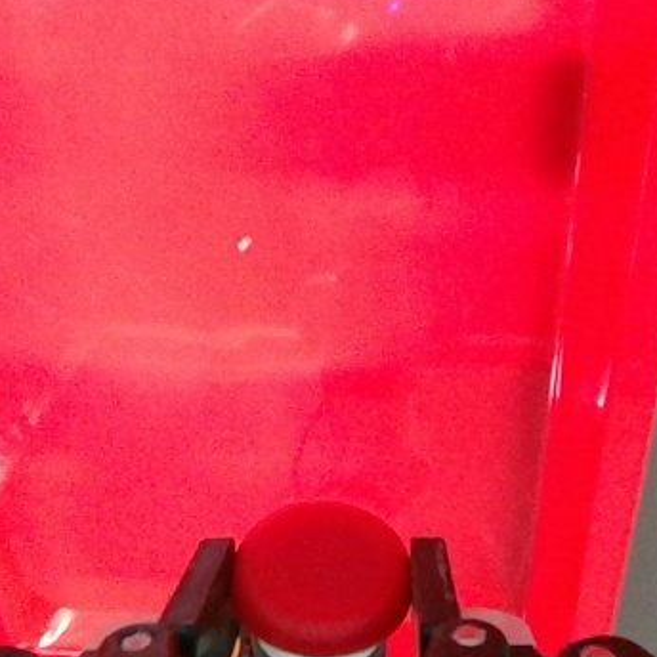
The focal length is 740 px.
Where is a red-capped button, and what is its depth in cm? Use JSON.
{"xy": [319, 568], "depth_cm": 14.9}
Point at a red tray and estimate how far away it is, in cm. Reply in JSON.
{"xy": [193, 201], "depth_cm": 21.7}
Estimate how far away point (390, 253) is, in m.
0.221
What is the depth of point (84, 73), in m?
0.201
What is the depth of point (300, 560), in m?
0.150
